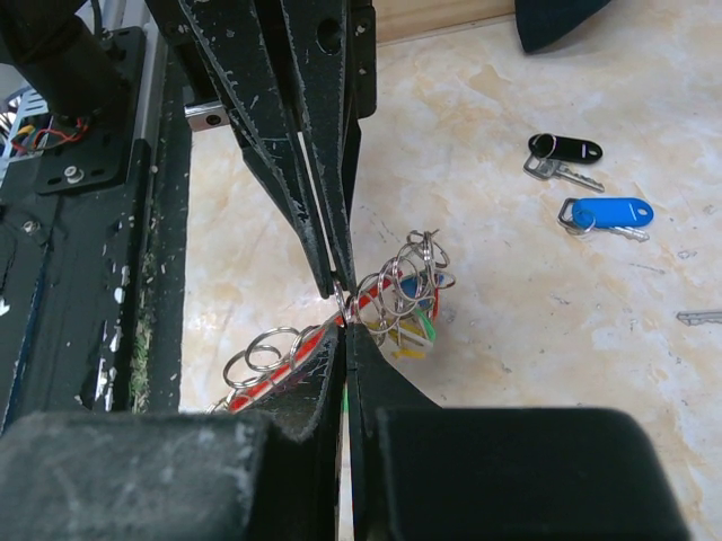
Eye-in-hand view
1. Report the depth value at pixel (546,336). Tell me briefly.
The depth of pixel (546,336) is 24.8 centimeters.
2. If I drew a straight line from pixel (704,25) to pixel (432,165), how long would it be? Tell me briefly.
As the crow flies, pixel (704,25) to pixel (432,165) is 25.2 centimeters.
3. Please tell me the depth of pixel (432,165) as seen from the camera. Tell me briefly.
The picture puts pixel (432,165) at a depth of 31.5 centimeters.
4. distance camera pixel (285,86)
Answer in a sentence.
From the viewpoint of this photo, pixel (285,86) is 13.2 centimeters away.
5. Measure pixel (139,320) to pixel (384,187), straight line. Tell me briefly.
The distance of pixel (139,320) from pixel (384,187) is about 19.4 centimeters.
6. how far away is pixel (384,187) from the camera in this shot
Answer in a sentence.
From where the picture was taken, pixel (384,187) is about 31.2 centimeters away.
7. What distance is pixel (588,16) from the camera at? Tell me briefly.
The z-distance from the camera to pixel (588,16) is 32.3 centimeters.
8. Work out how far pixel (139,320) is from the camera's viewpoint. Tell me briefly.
Along the camera's viewing axis, pixel (139,320) is 30.5 centimeters out.
